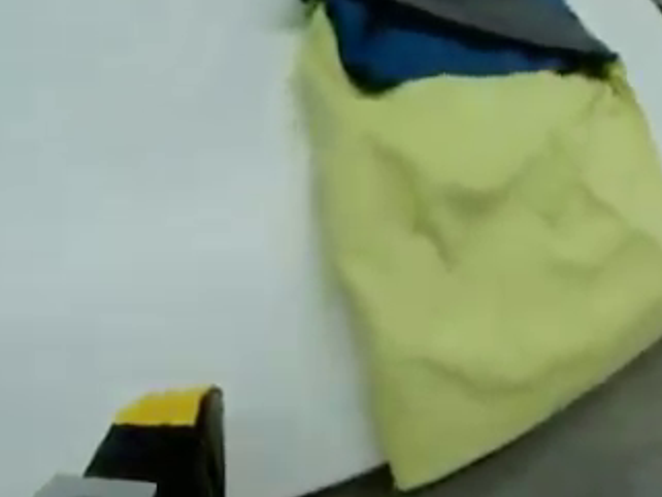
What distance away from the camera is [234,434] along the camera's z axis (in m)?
0.15

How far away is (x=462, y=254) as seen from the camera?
200 mm

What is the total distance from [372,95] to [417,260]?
90 millimetres

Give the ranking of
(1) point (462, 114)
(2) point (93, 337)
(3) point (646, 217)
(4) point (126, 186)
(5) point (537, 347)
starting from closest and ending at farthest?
(2) point (93, 337) < (4) point (126, 186) < (5) point (537, 347) < (1) point (462, 114) < (3) point (646, 217)

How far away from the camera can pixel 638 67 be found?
1.345ft

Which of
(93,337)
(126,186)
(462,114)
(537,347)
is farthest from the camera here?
(462,114)

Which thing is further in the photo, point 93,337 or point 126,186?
point 126,186

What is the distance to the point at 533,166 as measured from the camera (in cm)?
23.3

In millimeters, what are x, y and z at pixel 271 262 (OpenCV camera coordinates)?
(-24, 6, 176)

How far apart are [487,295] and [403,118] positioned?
9.7 cm

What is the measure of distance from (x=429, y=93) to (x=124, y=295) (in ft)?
0.61

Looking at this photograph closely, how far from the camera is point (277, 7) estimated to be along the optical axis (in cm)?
23.0

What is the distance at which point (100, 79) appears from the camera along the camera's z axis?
0.18 meters

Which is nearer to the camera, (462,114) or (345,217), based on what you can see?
(345,217)

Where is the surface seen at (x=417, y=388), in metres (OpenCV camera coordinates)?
(0.031, 0.054, 0.158)

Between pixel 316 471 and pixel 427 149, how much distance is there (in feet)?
0.49

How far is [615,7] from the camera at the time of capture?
1.563ft

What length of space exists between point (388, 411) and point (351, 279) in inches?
2.05

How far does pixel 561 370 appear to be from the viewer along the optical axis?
196 millimetres

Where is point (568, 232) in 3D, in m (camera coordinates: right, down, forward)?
(0.142, -0.009, 0.237)

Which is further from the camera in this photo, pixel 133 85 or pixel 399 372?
pixel 133 85

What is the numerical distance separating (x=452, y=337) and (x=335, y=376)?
5.2 centimetres

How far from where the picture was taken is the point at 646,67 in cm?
42.3
